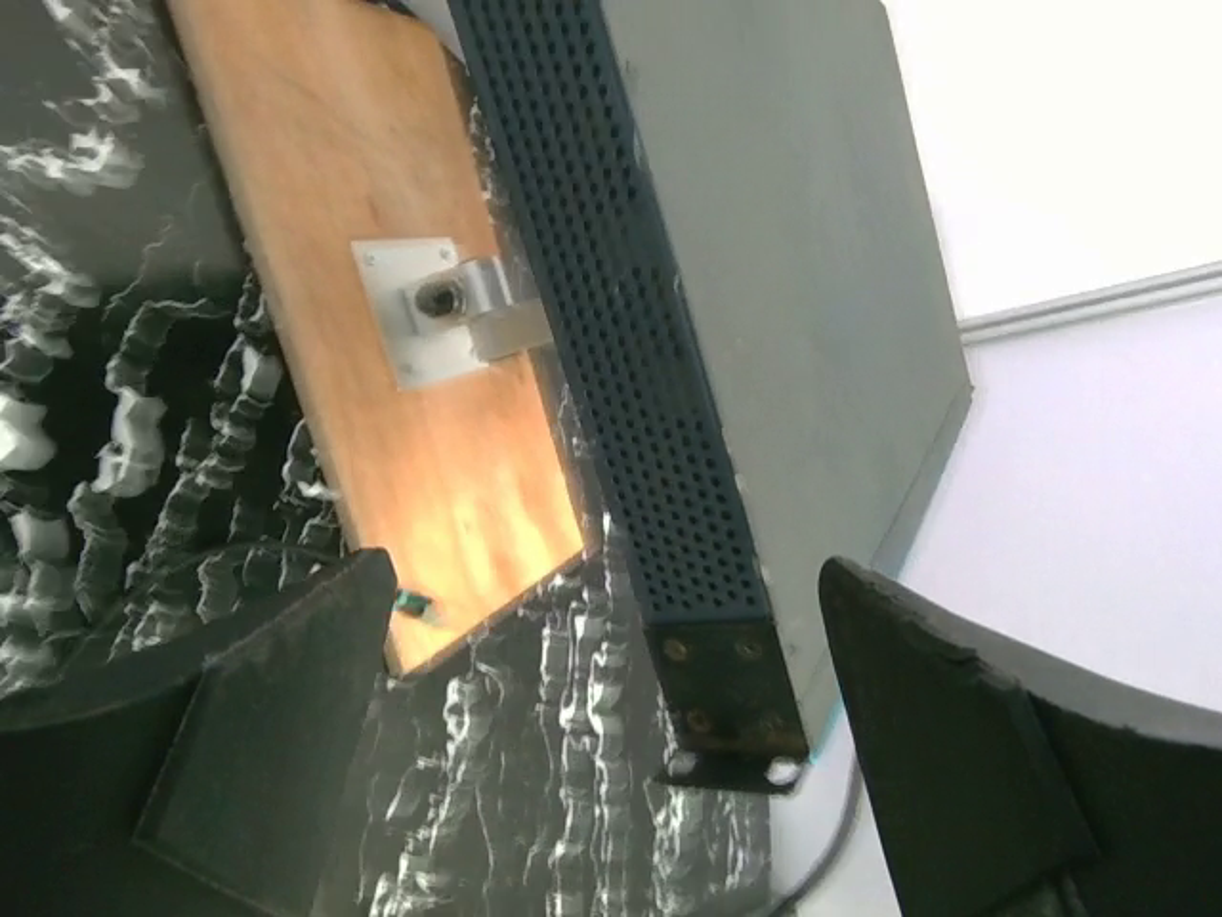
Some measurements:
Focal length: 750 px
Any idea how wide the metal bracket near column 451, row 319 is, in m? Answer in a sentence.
Edge to edge, the metal bracket near column 451, row 319 spans 0.091 meters.
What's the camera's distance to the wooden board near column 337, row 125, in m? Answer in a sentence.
The wooden board near column 337, row 125 sits 0.481 meters from the camera.
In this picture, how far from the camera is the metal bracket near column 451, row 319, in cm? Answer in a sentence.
In this image, the depth of the metal bracket near column 451, row 319 is roughly 49.5 centimeters.
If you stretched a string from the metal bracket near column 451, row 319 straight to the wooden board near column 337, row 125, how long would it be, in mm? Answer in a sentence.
The metal bracket near column 451, row 319 and the wooden board near column 337, row 125 sit about 145 millimeters from each other.
